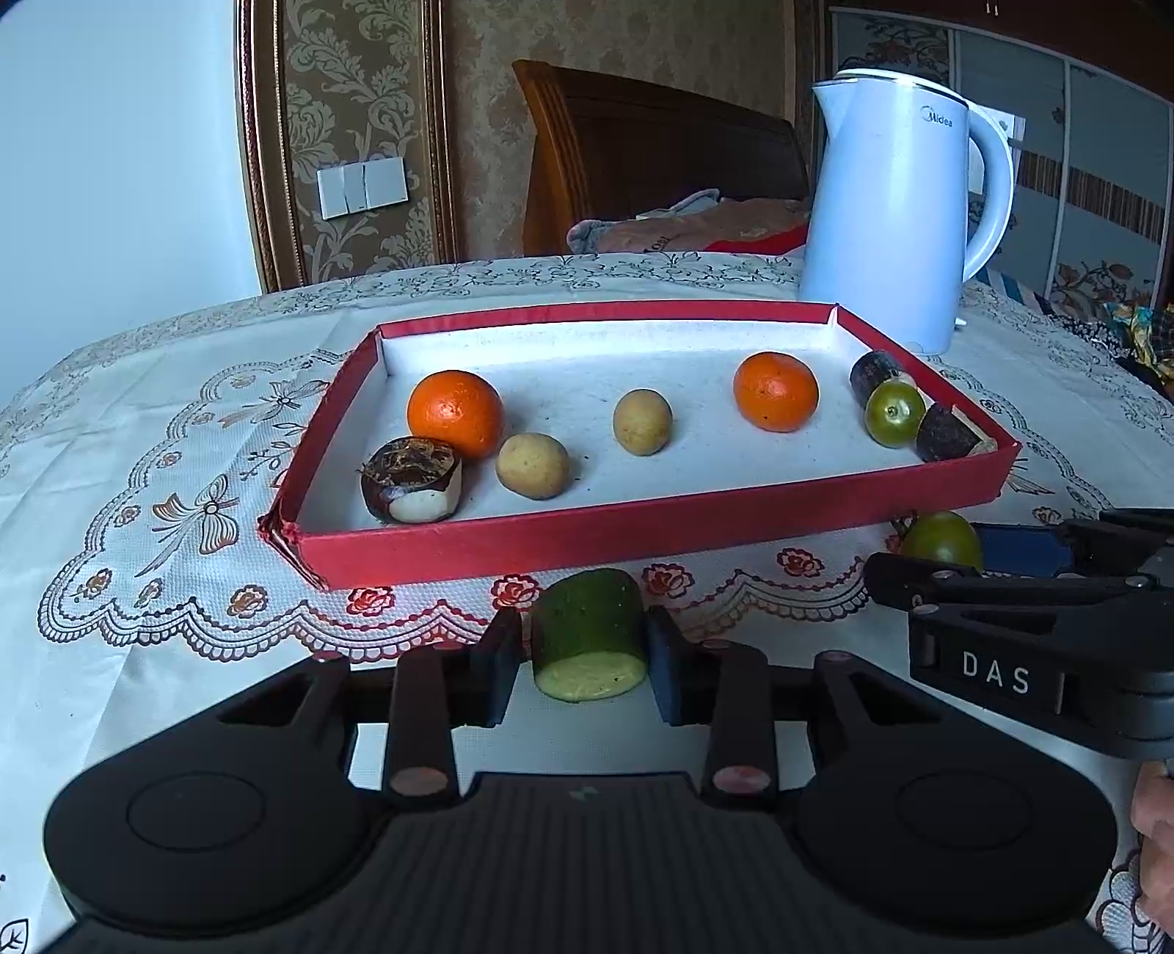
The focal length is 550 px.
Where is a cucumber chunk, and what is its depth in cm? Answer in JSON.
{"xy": [589, 635], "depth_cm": 13.4}
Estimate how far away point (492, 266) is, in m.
0.56
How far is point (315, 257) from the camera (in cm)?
79.3
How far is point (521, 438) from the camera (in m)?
0.22
